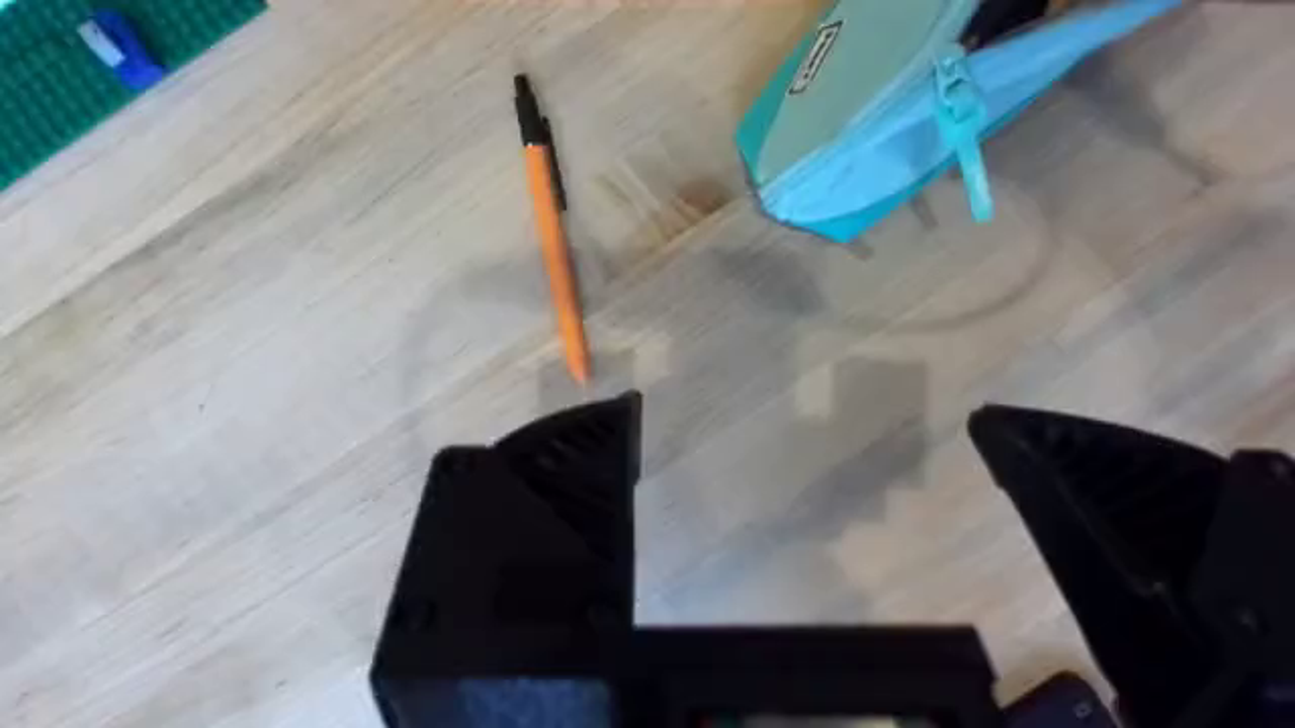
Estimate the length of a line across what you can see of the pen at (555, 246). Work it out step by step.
Physical size ≈ 14.4 cm
Edge pixels: (527, 80), (579, 381)
Apparent size = sqrt((579 - 527)^2 + (381 - 80)^2) = 305 px
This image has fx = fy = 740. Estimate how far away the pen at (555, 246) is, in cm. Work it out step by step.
Depth = focal length * physical size / apparent size = 740 * 14.4 / 305 = 34.9 cm
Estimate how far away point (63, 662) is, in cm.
36.0
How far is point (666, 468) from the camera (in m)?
0.361
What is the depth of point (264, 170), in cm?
35.2
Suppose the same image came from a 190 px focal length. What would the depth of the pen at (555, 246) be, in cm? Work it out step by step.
Depth = focal length * physical size / apparent size = 190 * 14.4 / 305 = 9.0 cm
